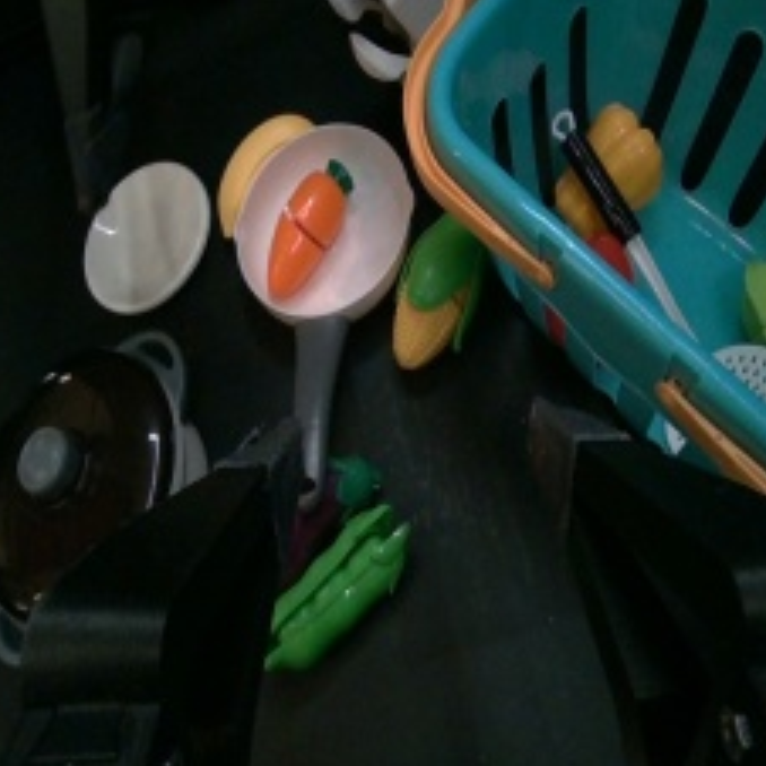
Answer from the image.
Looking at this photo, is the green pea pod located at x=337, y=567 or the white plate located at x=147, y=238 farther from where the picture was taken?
The white plate.

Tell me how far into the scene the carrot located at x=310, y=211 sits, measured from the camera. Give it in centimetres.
35.2 centimetres.

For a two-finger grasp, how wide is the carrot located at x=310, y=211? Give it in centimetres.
3.2 centimetres.

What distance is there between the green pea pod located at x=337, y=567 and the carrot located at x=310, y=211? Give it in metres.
0.174 metres.

